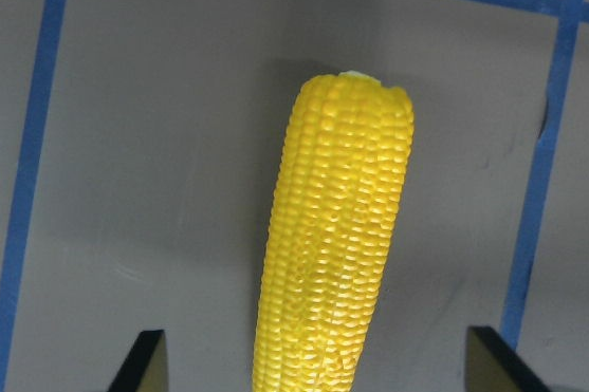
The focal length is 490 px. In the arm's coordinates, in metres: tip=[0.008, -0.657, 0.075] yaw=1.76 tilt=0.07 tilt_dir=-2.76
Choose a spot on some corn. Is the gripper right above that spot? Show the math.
Corn: pixel (339, 247)
Where the gripper would land: (306, 309)
Gap right in the image: about 0.013 m
Gap up in the image: about 0.025 m
Image right, in the arm's axes = (cos(yaw), sin(yaw)) = (cos(1.76), sin(1.76)) = (-0.188, 0.982)
Image up, in the arm's axes = (-sin(yaw), cos(yaw)) = (-0.982, -0.188)
Move = gap right * image right + gap up * image up = 0.013 * (-0.188, 0.982) + 0.025 * (-0.982, -0.188) = (-0.027, 0.008) m
Goal = tip + move = (0.008, -0.657) + (-0.027, 0.008) = (-0.019, -0.649) m
Length of the move = sqrt((-0.027)^2 + 0.008^2) = 0.028 m
Lined up (within 0.02 m)? 0.028 >= 0.02, so no
